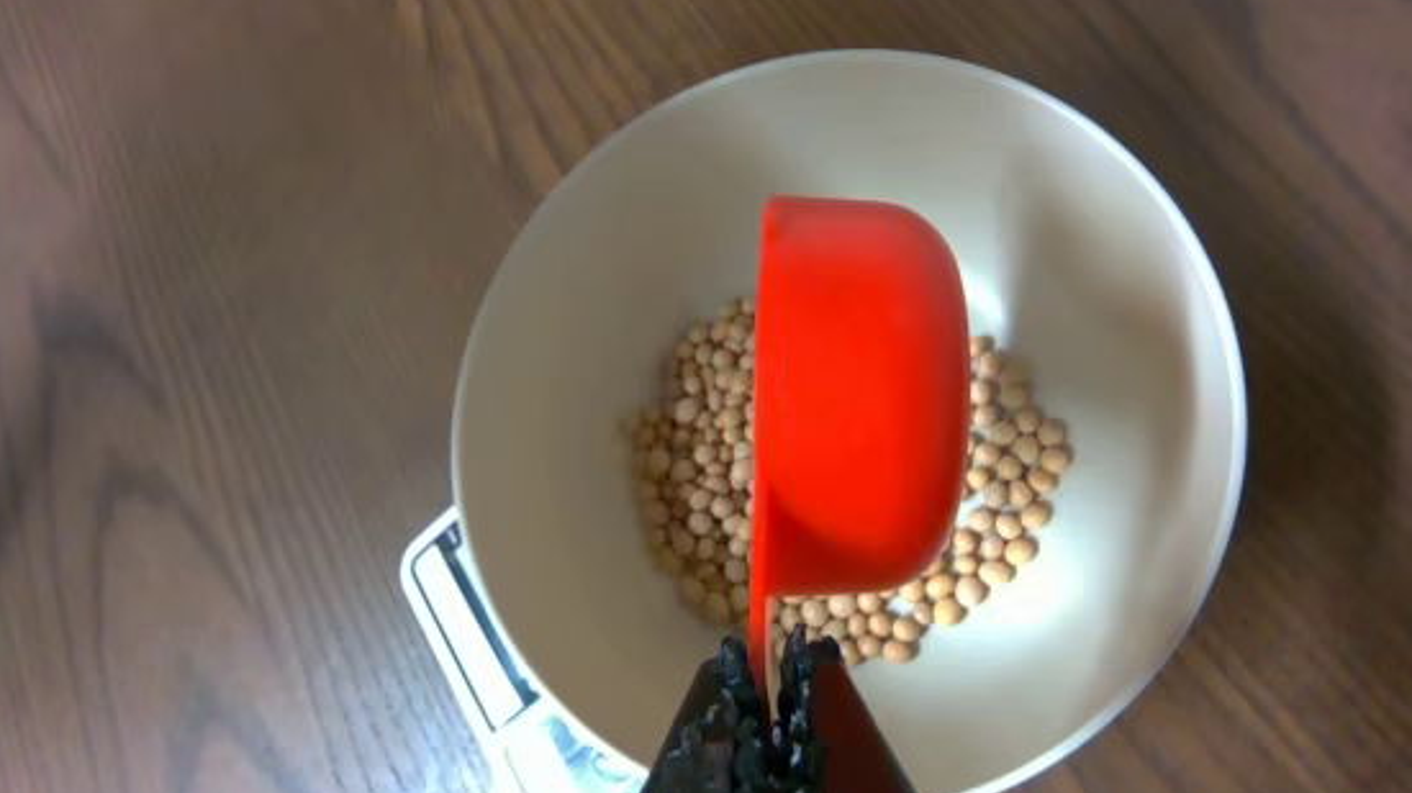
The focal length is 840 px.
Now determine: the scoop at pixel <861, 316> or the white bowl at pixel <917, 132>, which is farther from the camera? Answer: The white bowl is farther.
